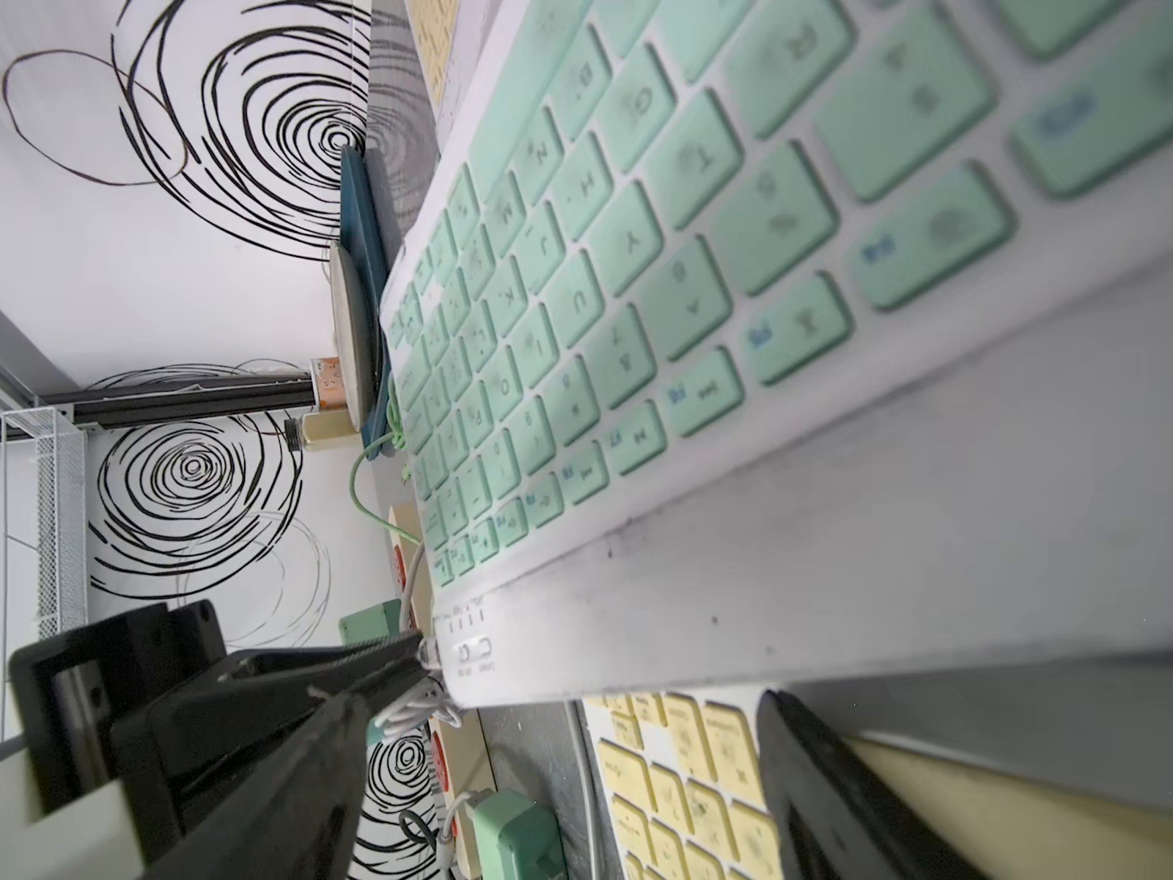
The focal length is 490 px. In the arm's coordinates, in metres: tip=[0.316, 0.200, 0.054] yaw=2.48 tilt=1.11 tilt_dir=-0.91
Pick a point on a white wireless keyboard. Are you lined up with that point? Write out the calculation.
White wireless keyboard: at (756, 203)
Where the gripper would land, going straight down: (613, 700)
Gap right in the picture ≈ 0.016 m
Gap up in the picture ≈ 0.085 m
Picture right, in the arm's axes = (cos(yaw), sin(yaw)) = (cos(2.48), sin(2.48)) = (-0.789, 0.614)
Picture up, in the arm's axes = (-sin(yaw), cos(yaw)) = (-0.614, -0.789)
Move = gap right * picture right + gap up * picture up = 0.016 * (-0.789, 0.614) + 0.085 * (-0.614, -0.789) = (-0.065, -0.057) m
Target = tip + move = (0.316, 0.200) + (-0.065, -0.057) = (0.251, 0.143) m
Distance to move = sqrt((-0.065)^2 + (-0.057)^2) = 0.086 m
Lined up (within 0.02 m)? 0.086 >= 0.02, so no
